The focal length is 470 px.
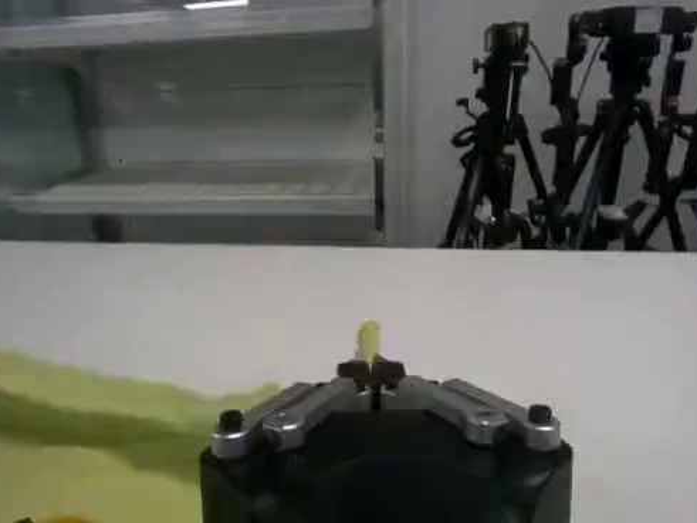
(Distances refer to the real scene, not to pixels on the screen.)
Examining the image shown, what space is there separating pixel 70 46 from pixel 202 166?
0.42 m

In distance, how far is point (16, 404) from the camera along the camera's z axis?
12.44 inches

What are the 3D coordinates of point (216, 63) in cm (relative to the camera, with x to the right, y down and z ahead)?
(-36.1, -54.2, 130.2)

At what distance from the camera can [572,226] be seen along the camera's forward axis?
1.05 m

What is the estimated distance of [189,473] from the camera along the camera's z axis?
256mm

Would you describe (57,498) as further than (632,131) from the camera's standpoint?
No

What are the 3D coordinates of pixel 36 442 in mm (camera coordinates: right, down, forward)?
(-190, 110, 286)

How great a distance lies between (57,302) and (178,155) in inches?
41.17

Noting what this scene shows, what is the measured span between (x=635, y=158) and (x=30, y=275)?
1227 mm

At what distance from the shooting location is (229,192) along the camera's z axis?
1109 millimetres

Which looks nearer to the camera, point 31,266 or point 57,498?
point 57,498

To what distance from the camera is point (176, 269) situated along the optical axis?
1.730 feet

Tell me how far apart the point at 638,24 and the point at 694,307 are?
792 millimetres

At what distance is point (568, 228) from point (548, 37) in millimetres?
605

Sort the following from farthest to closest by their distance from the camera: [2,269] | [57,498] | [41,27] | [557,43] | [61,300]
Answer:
[557,43] > [41,27] > [2,269] > [61,300] > [57,498]

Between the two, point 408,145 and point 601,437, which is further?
point 408,145

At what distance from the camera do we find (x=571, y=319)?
387mm

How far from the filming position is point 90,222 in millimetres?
1472

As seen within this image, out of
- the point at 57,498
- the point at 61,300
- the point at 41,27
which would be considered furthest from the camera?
the point at 41,27

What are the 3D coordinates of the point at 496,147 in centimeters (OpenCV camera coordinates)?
(29.9, -23.0, 94.8)

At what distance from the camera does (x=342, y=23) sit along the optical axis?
91.1cm

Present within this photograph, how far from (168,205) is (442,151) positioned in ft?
2.65

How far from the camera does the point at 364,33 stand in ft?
3.90
